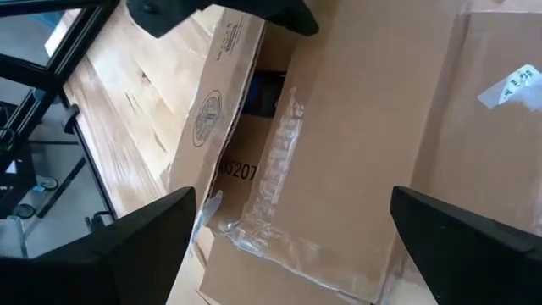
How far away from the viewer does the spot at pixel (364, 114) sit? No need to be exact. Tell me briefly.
Depth: 18 centimetres.

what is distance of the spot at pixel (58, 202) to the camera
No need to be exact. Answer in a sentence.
It's 189 centimetres away.

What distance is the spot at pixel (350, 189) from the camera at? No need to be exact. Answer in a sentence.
I'd say 17 centimetres.

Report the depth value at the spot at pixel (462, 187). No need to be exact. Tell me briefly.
Depth: 24 centimetres.

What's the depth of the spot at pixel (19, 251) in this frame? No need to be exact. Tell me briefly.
Somewhere near 198 centimetres.

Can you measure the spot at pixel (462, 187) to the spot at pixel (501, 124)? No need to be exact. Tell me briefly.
Roughly 6 centimetres in a straight line.

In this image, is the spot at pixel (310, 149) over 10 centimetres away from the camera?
yes

